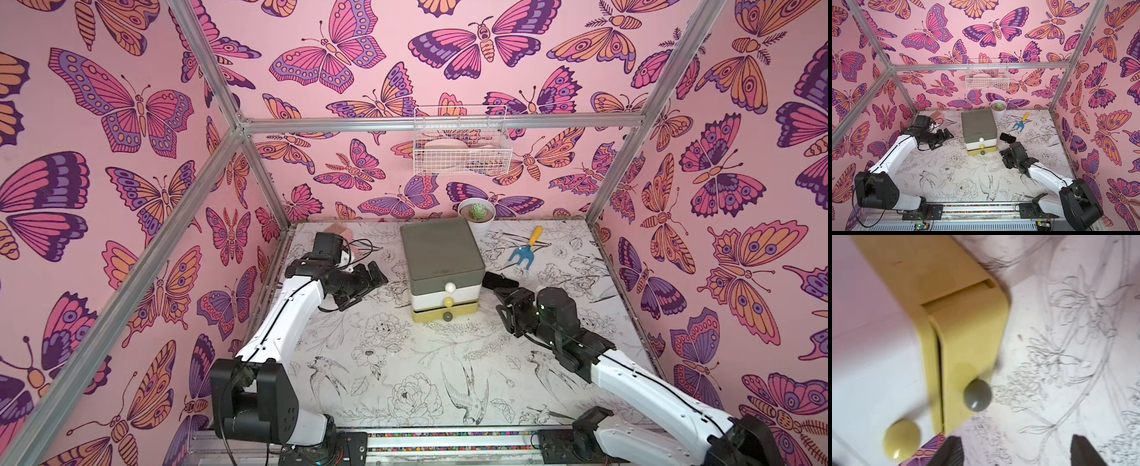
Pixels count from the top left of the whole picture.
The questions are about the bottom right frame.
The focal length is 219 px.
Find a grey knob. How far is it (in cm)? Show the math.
Location: (978, 394)
Edge pixels: (967, 386), (988, 405)
Span in the image = √((988 − 967)² + (405 − 386)²) = 28 px
Physical span ≈ 2.8 cm
Depth = focal length × physical span ÷ span in the image = 219 × 2.8 ÷ 28 = 21.9 cm
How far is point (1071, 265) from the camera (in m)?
0.126
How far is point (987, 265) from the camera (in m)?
0.185
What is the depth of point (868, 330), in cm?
12.4
